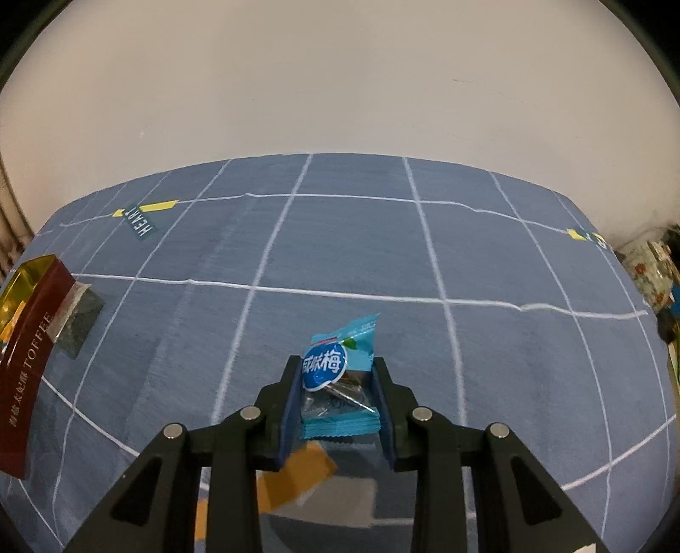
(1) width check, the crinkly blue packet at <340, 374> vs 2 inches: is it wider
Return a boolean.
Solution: False
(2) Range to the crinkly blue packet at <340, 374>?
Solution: 3.9 inches.
